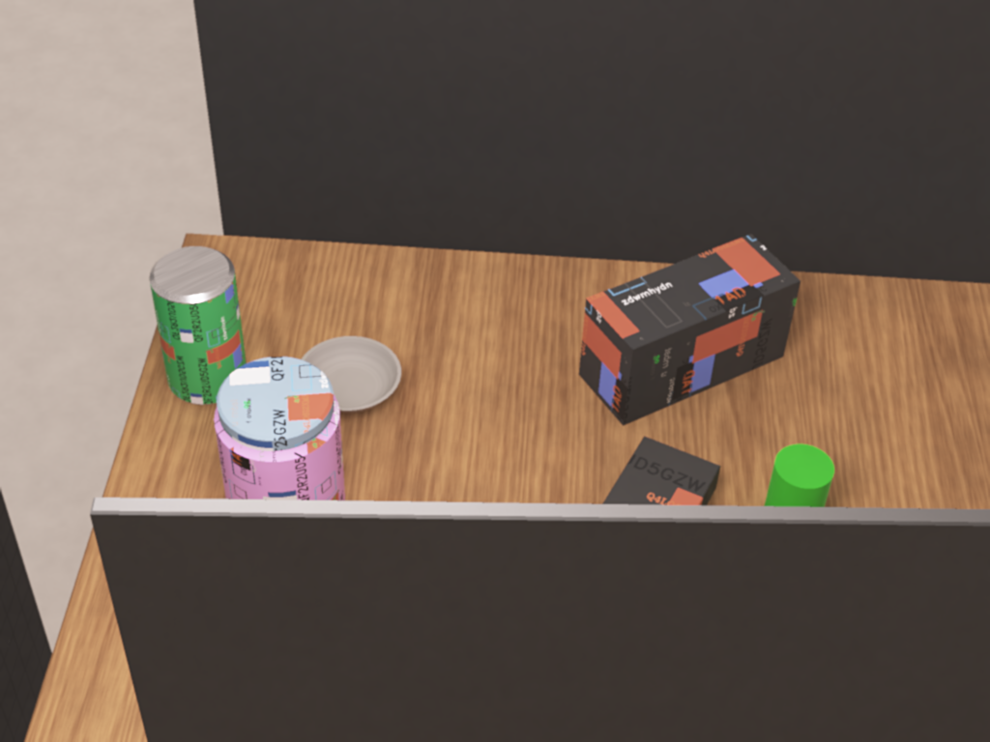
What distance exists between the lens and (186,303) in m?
1.17

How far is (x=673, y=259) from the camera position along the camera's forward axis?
1.61 meters

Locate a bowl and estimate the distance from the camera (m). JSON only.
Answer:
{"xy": [357, 371], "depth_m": 1.285}

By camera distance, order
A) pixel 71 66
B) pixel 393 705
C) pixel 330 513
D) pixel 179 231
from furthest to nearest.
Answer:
1. pixel 71 66
2. pixel 179 231
3. pixel 393 705
4. pixel 330 513

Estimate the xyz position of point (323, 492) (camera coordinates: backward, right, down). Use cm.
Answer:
(-109.1, -12.3, 8.7)

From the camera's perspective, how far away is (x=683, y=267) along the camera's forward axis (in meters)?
1.26

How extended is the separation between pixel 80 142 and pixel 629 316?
6.735ft

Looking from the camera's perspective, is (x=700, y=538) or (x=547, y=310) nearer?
(x=700, y=538)

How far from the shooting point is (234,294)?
3.940ft

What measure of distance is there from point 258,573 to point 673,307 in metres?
0.69

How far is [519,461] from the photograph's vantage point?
1.23 meters

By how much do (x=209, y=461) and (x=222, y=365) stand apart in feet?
0.26

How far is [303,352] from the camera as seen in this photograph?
130.5 centimetres

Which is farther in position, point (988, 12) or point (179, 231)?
point (179, 231)

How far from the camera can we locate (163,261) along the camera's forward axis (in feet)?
3.93

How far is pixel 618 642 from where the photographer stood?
0.62m

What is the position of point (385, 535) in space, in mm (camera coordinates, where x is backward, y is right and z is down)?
(-568, -41, 61)

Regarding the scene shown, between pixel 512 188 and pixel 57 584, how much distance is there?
1.09 m

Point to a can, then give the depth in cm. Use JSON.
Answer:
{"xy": [197, 321], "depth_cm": 118.7}
